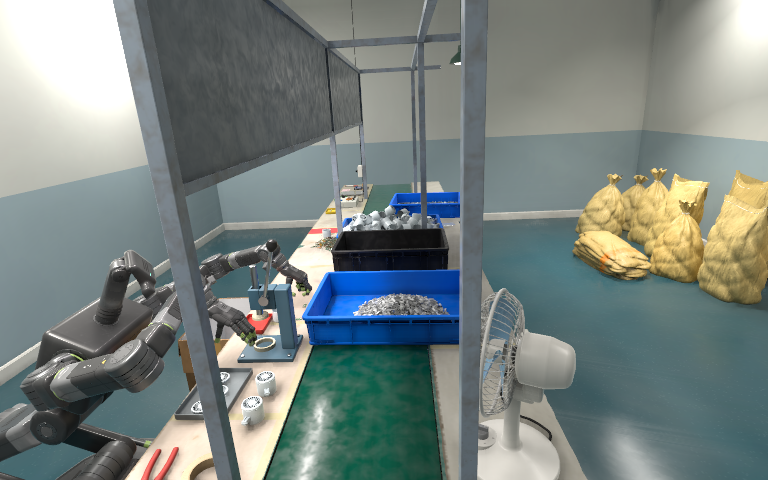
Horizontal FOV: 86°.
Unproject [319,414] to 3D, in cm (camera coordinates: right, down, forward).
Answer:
(-17.3, 46.9, 111.6)

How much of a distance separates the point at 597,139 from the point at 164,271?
534.0 centimetres

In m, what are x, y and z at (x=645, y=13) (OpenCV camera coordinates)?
(3.039, -2.632, 4.828)

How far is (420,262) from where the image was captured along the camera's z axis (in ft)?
6.183

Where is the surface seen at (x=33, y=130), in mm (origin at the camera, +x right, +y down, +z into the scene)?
(-2429, -759, 2878)

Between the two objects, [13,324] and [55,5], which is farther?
[55,5]

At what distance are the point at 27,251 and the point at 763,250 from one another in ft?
16.785

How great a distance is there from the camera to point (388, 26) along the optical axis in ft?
16.339

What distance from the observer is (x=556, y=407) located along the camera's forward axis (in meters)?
2.148

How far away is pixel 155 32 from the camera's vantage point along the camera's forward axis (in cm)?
60.0

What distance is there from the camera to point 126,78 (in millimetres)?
3873

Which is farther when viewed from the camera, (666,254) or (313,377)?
(666,254)

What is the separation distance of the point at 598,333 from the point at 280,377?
7.694 feet

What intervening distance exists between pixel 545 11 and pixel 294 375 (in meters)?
5.208

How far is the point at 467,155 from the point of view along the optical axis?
22.53 inches

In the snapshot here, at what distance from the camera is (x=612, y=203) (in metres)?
4.527

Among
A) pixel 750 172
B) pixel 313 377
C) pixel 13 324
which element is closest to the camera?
pixel 313 377

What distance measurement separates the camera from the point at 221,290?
3813mm

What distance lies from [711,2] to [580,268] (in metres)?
2.859

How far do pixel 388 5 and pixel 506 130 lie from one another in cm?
207.6

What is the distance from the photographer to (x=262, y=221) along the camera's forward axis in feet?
18.995

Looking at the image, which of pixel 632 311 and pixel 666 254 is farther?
pixel 666 254

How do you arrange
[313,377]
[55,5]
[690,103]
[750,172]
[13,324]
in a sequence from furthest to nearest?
[690,103]
[750,172]
[55,5]
[13,324]
[313,377]
